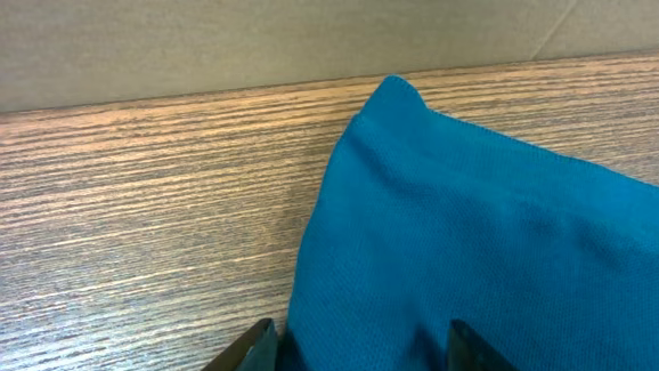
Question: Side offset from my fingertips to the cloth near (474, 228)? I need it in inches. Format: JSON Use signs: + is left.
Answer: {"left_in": -1.4}

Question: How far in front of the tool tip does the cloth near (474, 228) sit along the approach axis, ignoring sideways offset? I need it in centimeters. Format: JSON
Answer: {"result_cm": 3.5}

